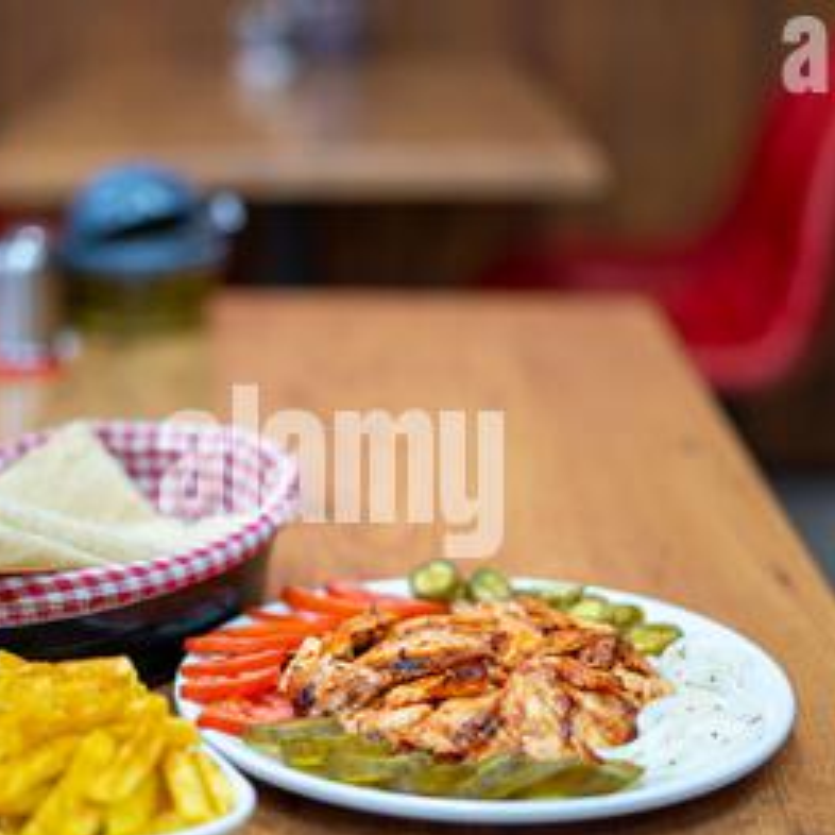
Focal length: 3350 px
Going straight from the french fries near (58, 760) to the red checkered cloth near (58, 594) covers 17 centimeters.
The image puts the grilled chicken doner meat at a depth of 150 centimeters.
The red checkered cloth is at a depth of 154 centimeters.
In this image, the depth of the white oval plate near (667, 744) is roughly 148 centimeters.
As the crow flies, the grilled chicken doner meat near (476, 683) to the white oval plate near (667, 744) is 9 centimeters.
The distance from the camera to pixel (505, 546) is 185 centimeters.
